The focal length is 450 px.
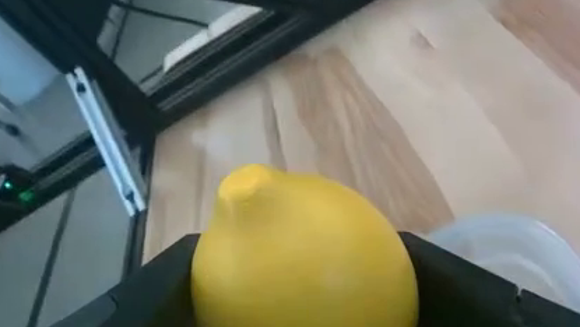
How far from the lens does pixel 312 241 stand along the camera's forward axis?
7.8cm

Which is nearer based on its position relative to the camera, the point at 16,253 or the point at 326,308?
the point at 326,308

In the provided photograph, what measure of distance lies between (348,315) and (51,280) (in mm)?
2258

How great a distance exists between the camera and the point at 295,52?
447 mm

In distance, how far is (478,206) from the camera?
0.248 meters

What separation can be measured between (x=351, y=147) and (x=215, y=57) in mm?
232

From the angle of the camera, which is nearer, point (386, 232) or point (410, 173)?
point (386, 232)

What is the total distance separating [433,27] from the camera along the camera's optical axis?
362 mm

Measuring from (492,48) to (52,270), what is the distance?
2.193 metres

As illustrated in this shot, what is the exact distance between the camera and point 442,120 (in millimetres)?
298

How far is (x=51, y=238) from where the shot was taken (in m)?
2.217

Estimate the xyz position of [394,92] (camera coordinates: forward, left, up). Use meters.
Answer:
(0.337, -0.075, 0.051)

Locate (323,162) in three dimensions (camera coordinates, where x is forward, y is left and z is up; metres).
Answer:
(0.330, -0.023, 0.000)

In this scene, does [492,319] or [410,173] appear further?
[410,173]

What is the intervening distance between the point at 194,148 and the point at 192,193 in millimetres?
59

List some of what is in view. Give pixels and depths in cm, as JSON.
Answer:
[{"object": "yellow lemon", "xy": [303, 288], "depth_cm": 7.5}]

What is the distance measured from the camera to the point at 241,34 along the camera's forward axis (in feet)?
1.609

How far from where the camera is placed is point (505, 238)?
0.526 ft
